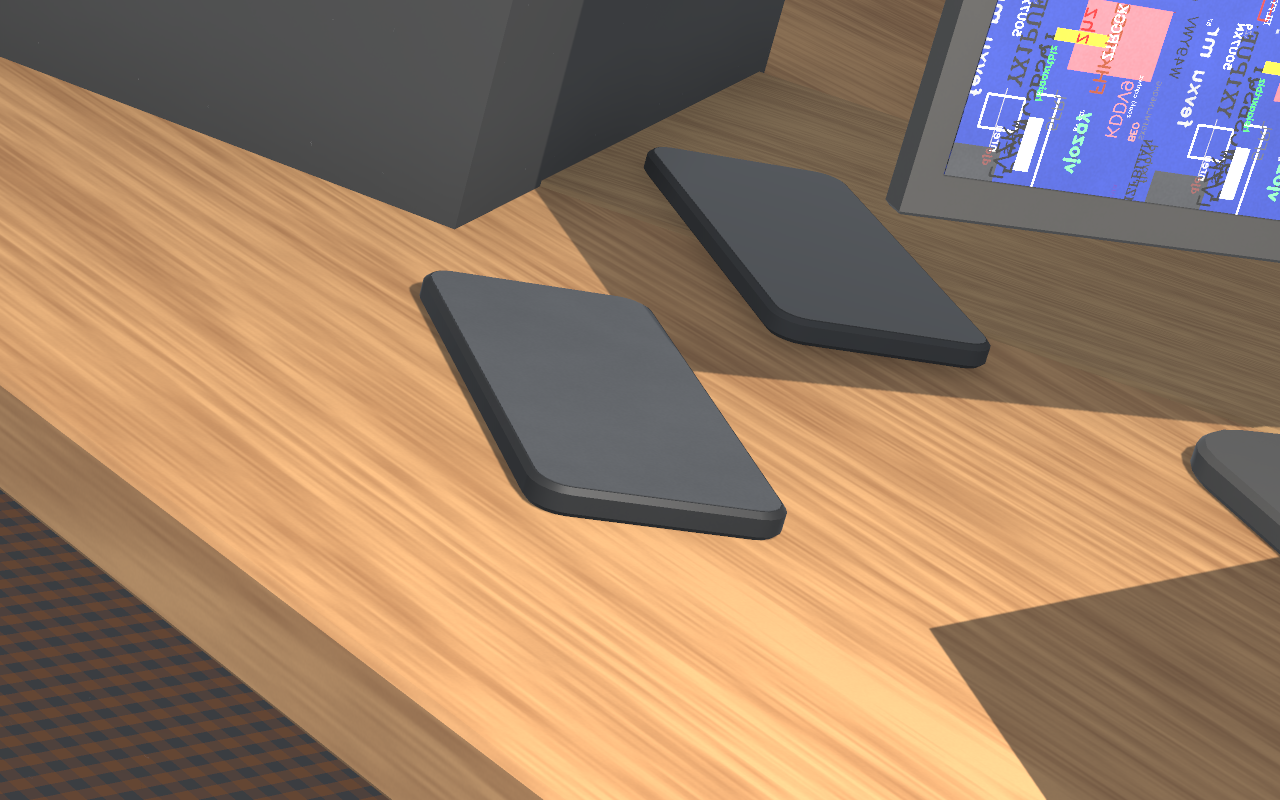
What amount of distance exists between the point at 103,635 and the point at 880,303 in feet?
4.643

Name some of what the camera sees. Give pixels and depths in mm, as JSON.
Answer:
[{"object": "phone", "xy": [814, 259], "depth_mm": 1024}]

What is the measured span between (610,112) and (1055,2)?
330mm

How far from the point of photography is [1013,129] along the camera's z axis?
79.6cm

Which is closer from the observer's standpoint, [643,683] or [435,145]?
[643,683]

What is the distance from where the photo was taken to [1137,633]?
0.835 metres

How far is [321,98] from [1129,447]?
0.267 meters

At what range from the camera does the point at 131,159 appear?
97.4cm

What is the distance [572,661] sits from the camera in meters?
0.734

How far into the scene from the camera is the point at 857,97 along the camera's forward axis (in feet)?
4.150

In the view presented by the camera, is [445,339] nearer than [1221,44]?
No

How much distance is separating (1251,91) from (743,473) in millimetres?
162

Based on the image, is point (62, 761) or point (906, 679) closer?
point (906, 679)

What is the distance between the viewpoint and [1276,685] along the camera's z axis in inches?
32.58

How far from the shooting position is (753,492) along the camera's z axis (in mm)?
834

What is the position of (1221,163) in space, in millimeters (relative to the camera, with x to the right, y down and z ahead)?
(147, -60, 823)

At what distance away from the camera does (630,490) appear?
0.814 m

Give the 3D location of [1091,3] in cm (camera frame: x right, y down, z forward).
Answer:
(11.0, -9.6, 78.8)
